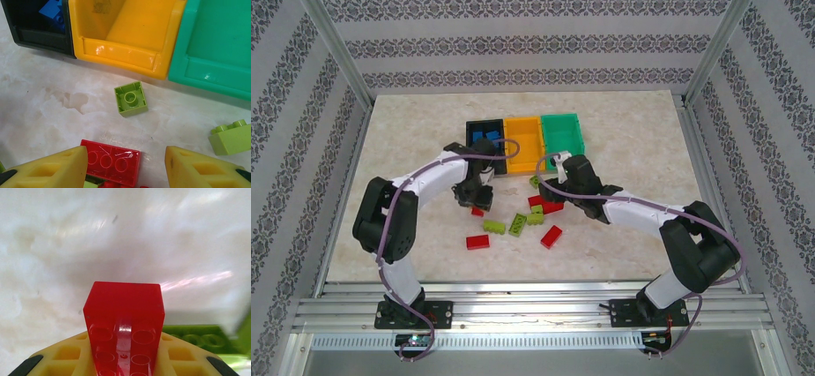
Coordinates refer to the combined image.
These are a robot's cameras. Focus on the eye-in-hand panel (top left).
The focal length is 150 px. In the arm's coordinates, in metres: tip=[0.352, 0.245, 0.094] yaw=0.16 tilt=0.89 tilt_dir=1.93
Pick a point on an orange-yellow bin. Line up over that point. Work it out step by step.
Orange-yellow bin: at (129, 35)
Going straight down, the gripper lands at: (142, 157)
Error right in the image ≈ -0.010 m
Error up in the image ≈ 0.169 m
Image right, in the arm's axes = (cos(yaw), sin(yaw)) = (cos(0.16), sin(0.16)) = (0.987, 0.159)
Image up, in the arm's axes = (-sin(yaw), cos(yaw)) = (-0.159, 0.987)
Move = error right × image right + error up × image up = -0.010 × (0.987, 0.159) + 0.169 × (-0.159, 0.987) = (-0.037, 0.165) m
Goal = tip + move = (0.352, 0.245) + (-0.037, 0.165) = (0.315, 0.410) m
Length of the move = √((-0.037)² + 0.165²) = 0.169 m
Lined up before moving (within 0.02 m)? 0.169 ≥ 0.02, so no
